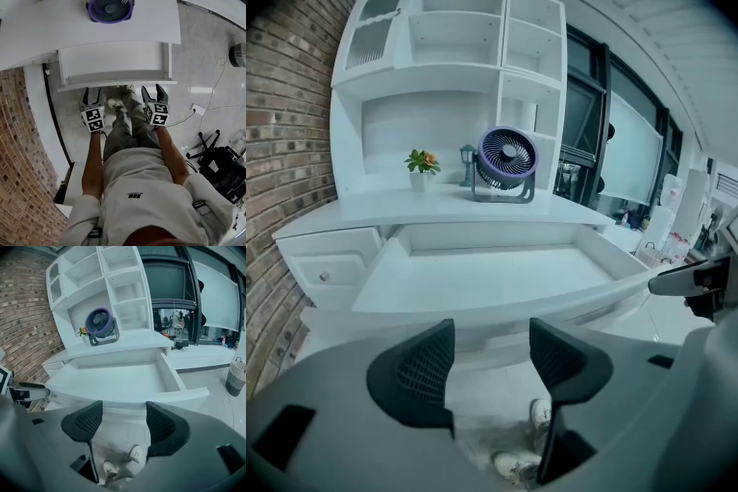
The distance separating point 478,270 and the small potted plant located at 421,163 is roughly 388 mm.
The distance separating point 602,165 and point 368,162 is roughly 2087 mm.
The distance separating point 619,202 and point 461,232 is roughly 2427 mm.
